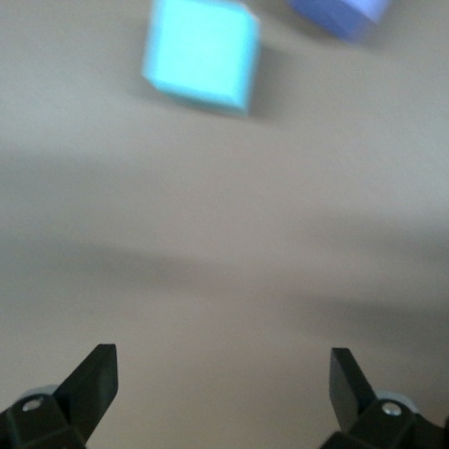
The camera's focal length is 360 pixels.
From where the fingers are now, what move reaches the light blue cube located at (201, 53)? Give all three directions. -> left by 0.8 inches; up by 6.7 inches; forward by 3.5 inches
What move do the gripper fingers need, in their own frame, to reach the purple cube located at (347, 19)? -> right by 3.1 inches; up by 7.8 inches; forward by 4.1 inches
